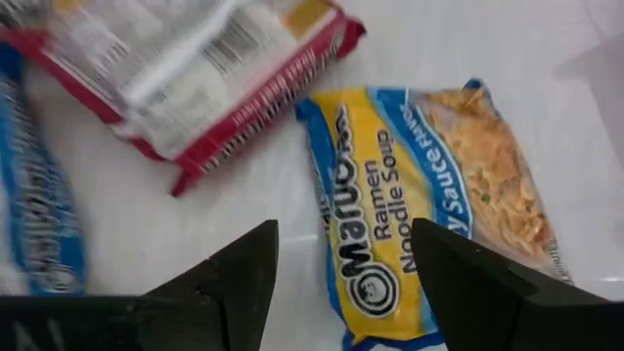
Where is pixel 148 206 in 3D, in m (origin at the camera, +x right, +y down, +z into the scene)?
(-0.082, 0.014, 0.157)

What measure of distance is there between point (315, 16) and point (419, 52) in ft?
0.270

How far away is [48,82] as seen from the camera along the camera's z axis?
17.0cm

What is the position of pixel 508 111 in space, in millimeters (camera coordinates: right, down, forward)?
(123, -42, 198)

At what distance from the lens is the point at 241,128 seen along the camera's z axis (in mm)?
146

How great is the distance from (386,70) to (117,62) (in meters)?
0.146

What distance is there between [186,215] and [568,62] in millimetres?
266

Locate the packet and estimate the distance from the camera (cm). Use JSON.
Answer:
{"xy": [429, 206], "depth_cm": 14.3}

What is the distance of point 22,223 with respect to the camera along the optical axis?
0.128 metres

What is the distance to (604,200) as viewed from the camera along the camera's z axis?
187 millimetres

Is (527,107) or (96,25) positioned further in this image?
(527,107)

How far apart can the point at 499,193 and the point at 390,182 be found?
50 millimetres

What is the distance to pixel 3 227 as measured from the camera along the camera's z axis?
12.3 centimetres

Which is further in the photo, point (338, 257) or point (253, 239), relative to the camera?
point (338, 257)

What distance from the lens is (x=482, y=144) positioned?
0.152m

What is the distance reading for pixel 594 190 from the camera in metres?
0.188

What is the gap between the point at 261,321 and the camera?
0.085 meters

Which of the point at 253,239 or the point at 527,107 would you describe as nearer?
the point at 253,239
